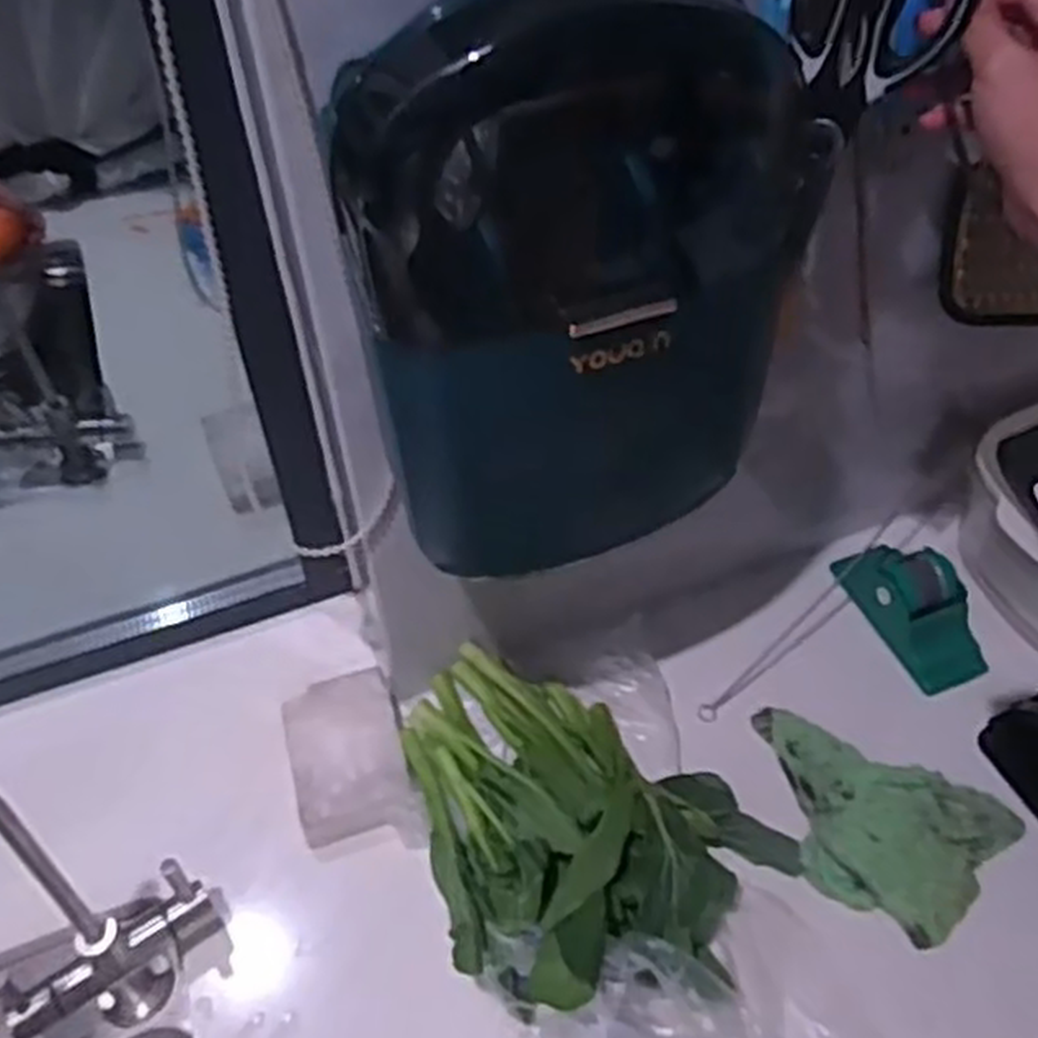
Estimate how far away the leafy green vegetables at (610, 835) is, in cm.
61.5
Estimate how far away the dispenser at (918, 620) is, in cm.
75.9
